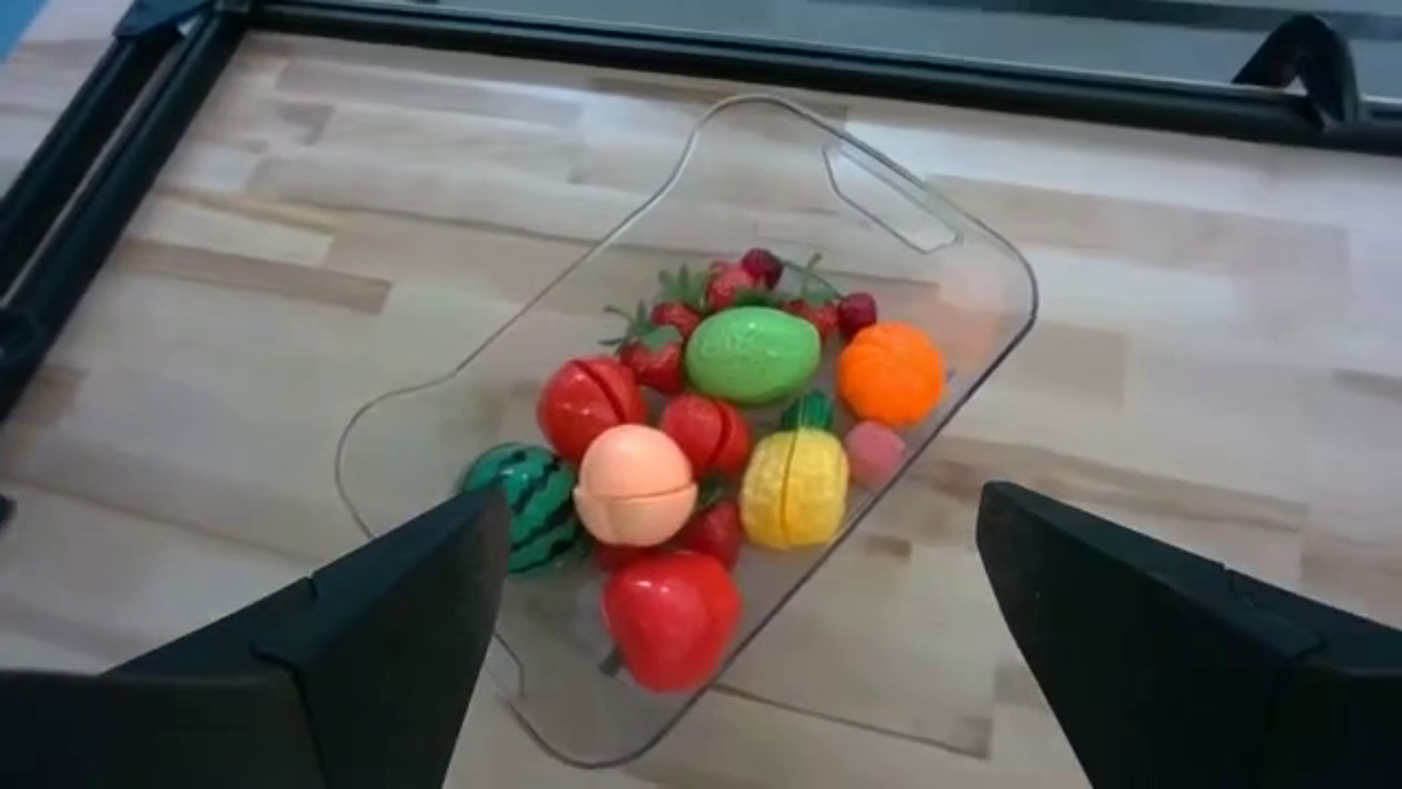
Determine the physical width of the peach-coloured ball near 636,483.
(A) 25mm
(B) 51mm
B
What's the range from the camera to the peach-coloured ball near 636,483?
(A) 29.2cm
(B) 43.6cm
A
